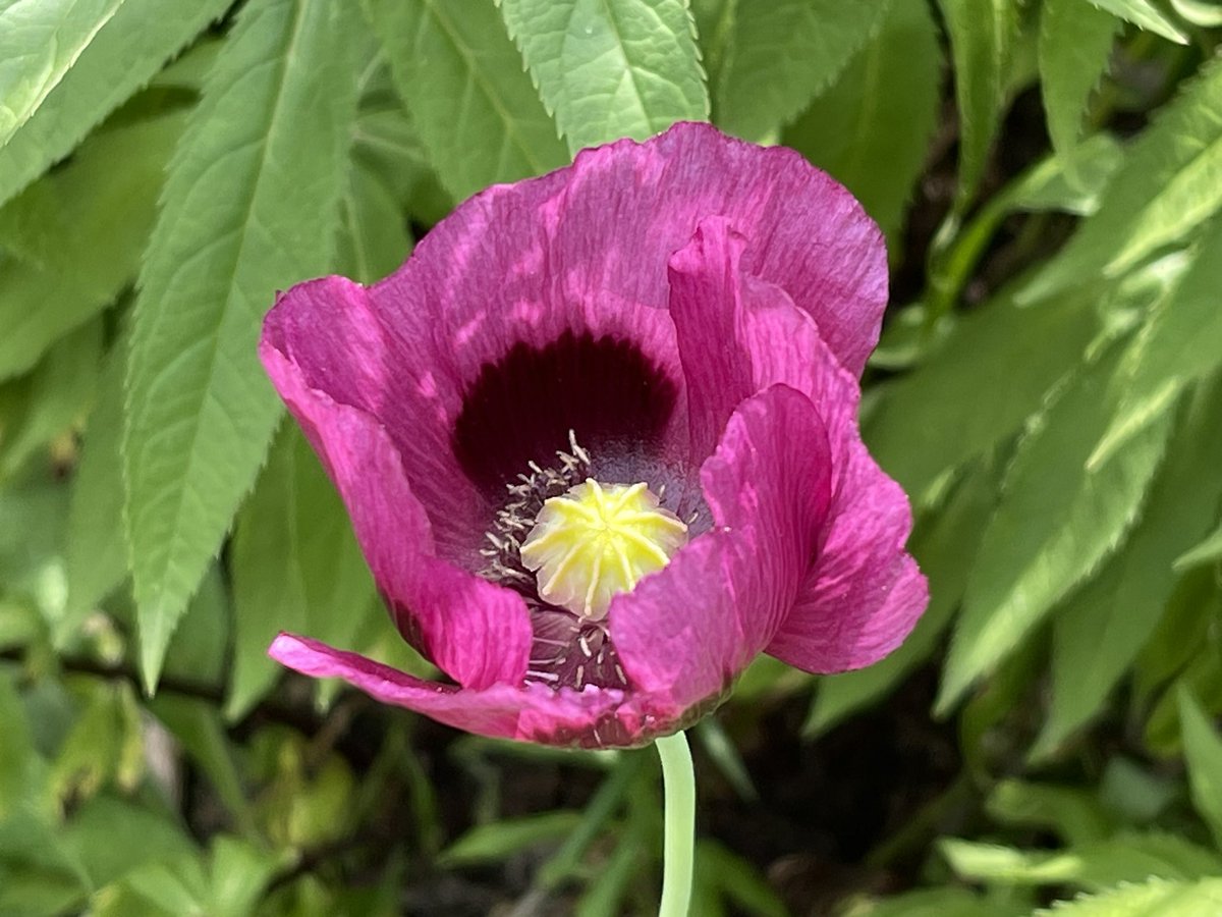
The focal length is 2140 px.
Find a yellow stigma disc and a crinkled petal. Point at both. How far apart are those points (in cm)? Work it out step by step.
Yellow stigma disc: at (599, 544), depth ≈ 25.2 cm
Crinkled petal: at (864, 496), depth ≈ 22.1 cm
Offset in the image plane ≈ 2.8 cm
Depth offset = 25.2 - 22.1 = 3.1 cm
Total distance = sqrt(offset in the image plane^2 + depth offset^2) = sqrt(2.8^2 + 3.1^2) = 4.2 cm
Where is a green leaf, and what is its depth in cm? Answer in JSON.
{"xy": [1047, 526], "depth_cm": 32.4}
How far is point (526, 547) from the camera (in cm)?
26.2
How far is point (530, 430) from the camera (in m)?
0.269
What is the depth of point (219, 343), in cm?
28.4
